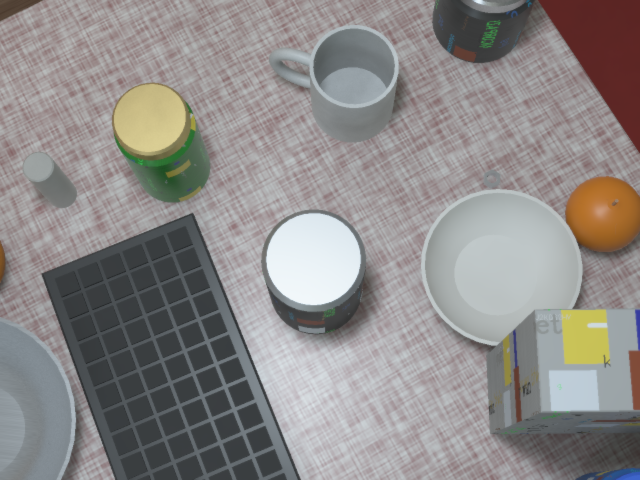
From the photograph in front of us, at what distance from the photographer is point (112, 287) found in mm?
819

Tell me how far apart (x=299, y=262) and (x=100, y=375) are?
19.4 centimetres

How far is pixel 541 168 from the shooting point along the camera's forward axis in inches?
33.70

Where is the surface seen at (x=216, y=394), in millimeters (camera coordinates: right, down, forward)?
(-80, 119, 797)

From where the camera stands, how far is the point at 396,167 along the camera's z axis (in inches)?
33.77

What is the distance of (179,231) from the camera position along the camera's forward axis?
82.9 cm

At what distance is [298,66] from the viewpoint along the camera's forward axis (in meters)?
0.88

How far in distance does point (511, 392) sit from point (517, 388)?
0.02 metres

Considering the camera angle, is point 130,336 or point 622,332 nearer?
point 622,332

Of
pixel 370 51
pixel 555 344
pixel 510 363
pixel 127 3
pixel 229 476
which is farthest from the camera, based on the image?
pixel 127 3

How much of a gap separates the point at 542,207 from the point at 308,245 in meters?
0.20

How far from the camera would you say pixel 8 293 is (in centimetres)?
83.6

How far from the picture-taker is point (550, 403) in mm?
605

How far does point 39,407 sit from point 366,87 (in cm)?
37.0

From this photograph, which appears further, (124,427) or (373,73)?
(373,73)

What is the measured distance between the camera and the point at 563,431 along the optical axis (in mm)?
779

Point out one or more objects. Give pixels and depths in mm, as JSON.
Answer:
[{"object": "bowl", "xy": [499, 263], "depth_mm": 833}, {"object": "jar", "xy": [161, 142], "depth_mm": 739}]

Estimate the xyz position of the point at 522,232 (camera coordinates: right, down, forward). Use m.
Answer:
(0.163, -0.006, 0.834)
